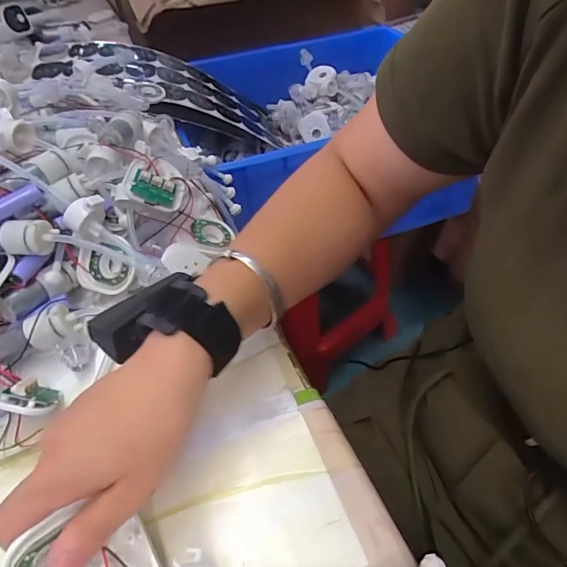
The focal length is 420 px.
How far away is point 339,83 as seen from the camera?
2.495 ft

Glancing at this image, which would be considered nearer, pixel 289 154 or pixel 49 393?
pixel 49 393

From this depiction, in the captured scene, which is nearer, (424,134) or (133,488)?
(133,488)

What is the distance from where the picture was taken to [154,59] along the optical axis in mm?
689

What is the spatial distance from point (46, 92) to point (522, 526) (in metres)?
0.587

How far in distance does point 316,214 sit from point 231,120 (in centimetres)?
44.5

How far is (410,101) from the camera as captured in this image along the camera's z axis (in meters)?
0.246

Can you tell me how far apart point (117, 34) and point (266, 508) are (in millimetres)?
1010

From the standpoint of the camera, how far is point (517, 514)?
0.961 feet

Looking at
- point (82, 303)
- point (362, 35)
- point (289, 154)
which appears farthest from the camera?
point (362, 35)

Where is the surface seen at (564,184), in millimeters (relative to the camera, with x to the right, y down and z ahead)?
(127, -44, 188)

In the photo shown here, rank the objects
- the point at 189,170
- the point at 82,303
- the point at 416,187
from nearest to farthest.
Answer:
1. the point at 416,187
2. the point at 82,303
3. the point at 189,170

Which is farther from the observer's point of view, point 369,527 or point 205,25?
point 205,25

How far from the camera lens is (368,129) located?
270 millimetres

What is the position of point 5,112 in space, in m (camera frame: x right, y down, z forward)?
(-0.253, -0.155, 0.380)

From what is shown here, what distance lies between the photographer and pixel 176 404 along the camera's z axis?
21.6 cm

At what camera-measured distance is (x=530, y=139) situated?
194 millimetres

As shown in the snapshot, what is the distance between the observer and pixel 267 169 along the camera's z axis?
1.955ft

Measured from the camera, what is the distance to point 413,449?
368 millimetres

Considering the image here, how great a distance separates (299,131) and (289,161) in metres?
0.164

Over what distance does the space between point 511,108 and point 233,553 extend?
0.892ft

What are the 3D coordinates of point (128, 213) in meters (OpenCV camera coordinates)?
(-0.144, -0.065, 0.388)

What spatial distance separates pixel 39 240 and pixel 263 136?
0.468 meters
